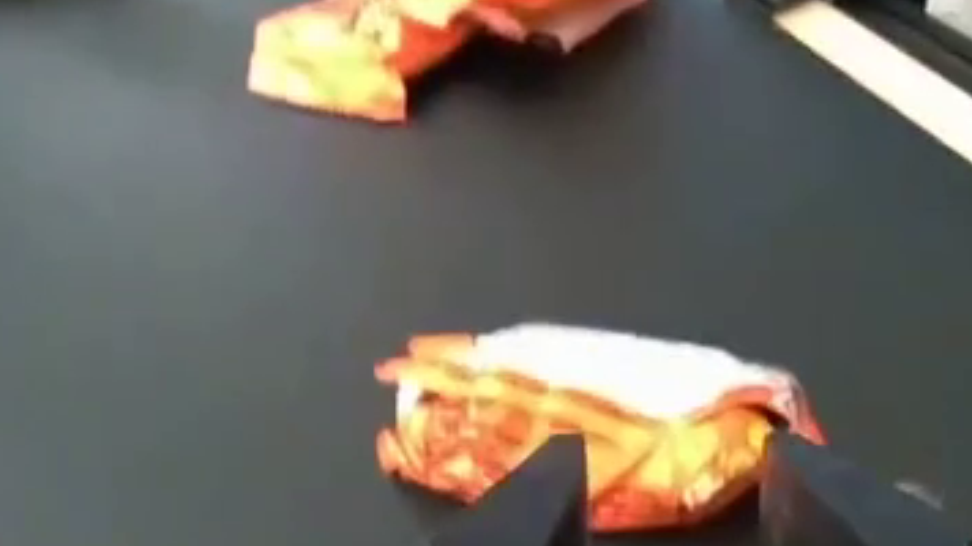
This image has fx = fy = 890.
end effector approach offset of the orange-red candy packet near (675, 408) (inches) ... 1.0
